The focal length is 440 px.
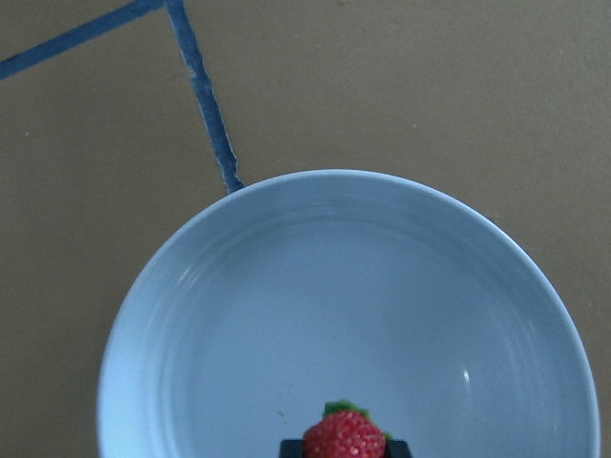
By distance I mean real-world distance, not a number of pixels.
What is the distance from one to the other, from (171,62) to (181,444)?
0.187 meters

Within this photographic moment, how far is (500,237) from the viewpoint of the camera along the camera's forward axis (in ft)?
0.568

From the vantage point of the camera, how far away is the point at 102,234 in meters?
0.225

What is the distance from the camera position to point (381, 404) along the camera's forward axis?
19.7cm

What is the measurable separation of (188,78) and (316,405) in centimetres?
17.1

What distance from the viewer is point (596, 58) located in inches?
7.80

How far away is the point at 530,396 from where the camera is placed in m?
0.182

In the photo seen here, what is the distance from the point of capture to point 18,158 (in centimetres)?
23.4

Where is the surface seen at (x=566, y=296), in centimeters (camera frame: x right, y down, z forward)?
(11.3, 3.0, 19.2)

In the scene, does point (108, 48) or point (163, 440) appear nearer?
point (163, 440)

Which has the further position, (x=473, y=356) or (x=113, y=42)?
(x=113, y=42)

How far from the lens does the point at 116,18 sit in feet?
0.761

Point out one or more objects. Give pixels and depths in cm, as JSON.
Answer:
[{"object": "strawberry", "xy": [346, 438], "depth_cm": 14.5}, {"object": "plate", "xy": [344, 277], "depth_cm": 20.2}]

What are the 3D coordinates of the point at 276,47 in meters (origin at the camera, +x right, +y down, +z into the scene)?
(-0.015, -0.090, 0.219)

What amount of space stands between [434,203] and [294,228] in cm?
6.2

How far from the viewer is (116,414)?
194mm

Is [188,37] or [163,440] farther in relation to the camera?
[188,37]

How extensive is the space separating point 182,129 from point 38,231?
9.3 centimetres
